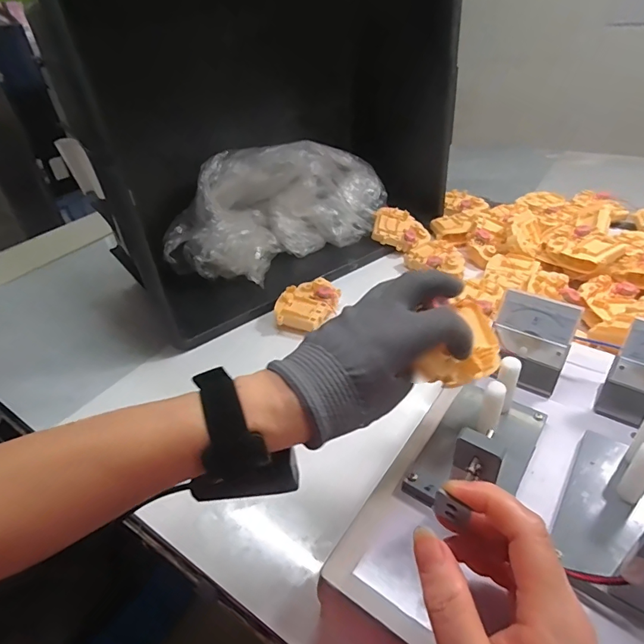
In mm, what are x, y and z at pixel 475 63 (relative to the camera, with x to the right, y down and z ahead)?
(773, -1298, 2165)

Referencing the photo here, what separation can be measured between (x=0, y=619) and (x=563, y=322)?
2.374 feet

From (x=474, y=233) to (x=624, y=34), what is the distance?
1977mm

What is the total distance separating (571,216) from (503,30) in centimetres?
184.3

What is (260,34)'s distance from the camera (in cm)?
64.4

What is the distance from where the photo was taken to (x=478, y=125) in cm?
237.2

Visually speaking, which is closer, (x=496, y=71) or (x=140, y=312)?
(x=140, y=312)

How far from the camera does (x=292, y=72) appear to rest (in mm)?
709

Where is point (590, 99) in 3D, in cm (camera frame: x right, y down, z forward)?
(130.6, -108.6, 210.0)

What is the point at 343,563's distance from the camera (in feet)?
0.94

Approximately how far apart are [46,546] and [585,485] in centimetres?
34.4

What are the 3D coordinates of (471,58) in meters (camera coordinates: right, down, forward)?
(0.745, -1.319, 2.156)

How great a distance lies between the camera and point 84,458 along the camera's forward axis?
0.23 metres

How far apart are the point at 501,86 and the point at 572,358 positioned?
229.3cm

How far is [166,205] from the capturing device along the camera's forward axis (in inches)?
25.42

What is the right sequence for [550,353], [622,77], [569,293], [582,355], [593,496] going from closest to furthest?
[593,496]
[550,353]
[582,355]
[569,293]
[622,77]

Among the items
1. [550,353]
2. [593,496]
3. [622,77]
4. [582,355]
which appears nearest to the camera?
[593,496]

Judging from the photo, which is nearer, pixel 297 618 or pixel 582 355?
pixel 297 618

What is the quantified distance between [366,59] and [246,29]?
0.22 metres

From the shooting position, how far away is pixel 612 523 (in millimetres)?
281

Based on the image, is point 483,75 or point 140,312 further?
point 483,75

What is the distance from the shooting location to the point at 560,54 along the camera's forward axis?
2.04 m

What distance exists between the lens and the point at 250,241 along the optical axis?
2.007 ft
